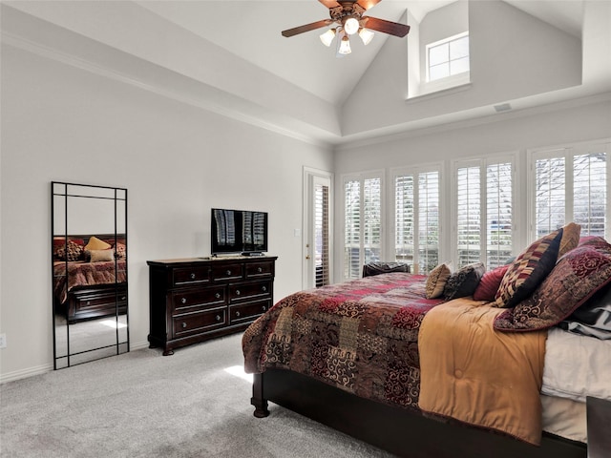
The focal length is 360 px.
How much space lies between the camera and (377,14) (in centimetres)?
463

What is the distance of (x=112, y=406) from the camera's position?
8.11ft

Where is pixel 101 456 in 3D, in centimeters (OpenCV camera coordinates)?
(-108, 120, 192)

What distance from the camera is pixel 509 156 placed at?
4.66 m

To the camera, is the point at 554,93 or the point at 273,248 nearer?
the point at 554,93

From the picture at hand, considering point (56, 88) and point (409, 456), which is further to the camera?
point (56, 88)

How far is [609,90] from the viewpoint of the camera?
398 centimetres

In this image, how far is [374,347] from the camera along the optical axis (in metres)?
1.84

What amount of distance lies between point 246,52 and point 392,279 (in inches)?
119

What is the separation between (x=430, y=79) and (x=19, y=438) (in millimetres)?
5760

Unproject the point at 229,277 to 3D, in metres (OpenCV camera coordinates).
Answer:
(-0.85, 0.54, 4.08)

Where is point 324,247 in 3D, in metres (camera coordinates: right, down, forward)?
(0.31, 0.31, 6.15)

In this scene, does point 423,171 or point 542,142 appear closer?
point 542,142

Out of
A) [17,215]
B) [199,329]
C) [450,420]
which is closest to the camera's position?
[450,420]

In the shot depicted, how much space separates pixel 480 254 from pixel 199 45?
4211 mm

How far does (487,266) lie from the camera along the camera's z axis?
481 centimetres

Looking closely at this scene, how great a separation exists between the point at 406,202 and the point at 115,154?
3.92 meters

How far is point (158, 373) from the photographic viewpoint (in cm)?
308

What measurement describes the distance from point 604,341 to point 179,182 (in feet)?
12.7

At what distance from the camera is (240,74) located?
13.8 ft

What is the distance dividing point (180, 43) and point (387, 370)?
3.53 meters

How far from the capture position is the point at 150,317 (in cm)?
388

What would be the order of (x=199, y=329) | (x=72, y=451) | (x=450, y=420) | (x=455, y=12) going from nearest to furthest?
(x=450, y=420), (x=72, y=451), (x=199, y=329), (x=455, y=12)
